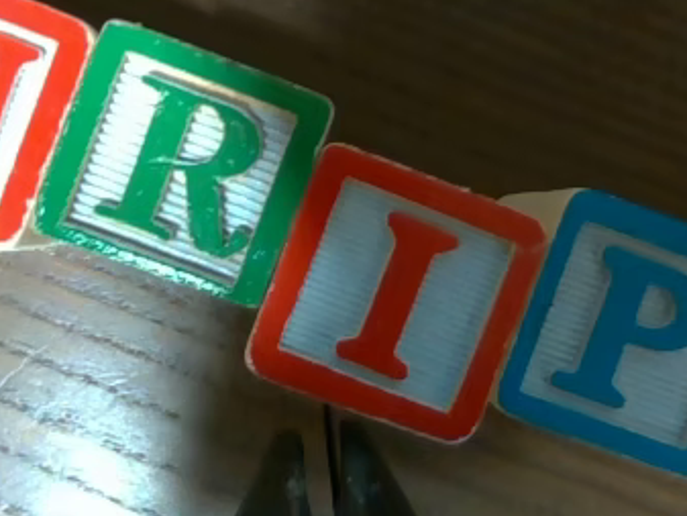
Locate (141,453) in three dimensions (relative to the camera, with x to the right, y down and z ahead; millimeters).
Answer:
(-34, 33, 111)

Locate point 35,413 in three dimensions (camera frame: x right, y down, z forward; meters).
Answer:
(-0.052, 0.026, 0.109)

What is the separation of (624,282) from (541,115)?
0.039m

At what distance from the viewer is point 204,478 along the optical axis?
11.2 cm

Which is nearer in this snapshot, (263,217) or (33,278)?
(263,217)

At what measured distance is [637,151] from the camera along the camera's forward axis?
11.4cm

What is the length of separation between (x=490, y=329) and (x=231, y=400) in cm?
4.9

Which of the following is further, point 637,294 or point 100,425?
point 100,425

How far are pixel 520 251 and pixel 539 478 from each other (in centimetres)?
5.3

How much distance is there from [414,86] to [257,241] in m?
0.046

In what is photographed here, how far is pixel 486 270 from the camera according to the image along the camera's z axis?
82 millimetres

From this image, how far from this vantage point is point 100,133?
78mm

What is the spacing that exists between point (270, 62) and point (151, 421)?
0.208 feet

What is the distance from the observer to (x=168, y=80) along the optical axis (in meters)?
0.078

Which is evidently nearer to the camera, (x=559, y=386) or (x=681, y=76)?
(x=559, y=386)

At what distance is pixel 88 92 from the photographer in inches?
3.04

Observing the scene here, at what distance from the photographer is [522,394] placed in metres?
0.084

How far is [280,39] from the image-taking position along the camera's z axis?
10.8cm

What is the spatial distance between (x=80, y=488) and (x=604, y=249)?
0.298 feet

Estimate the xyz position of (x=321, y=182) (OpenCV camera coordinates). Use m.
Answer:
(-0.003, -0.009, 0.080)

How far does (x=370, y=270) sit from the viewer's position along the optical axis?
0.081 m
